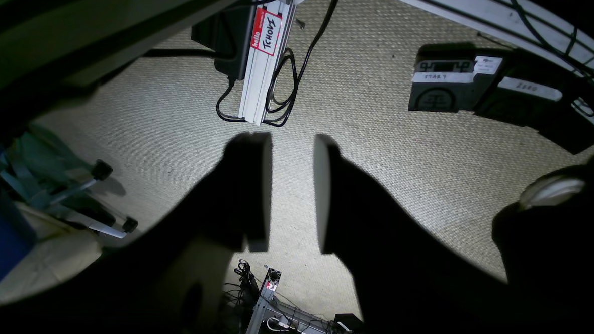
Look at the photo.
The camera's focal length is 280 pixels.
point (526,148) observed depth: 59.5 centimeters
point (347,18) camera distance: 51.3 centimeters
camera depth of point (405,11): 48.7 centimeters
point (186,171) camera depth: 94.5 centimeters
point (368,3) camera range: 49.1 centimeters
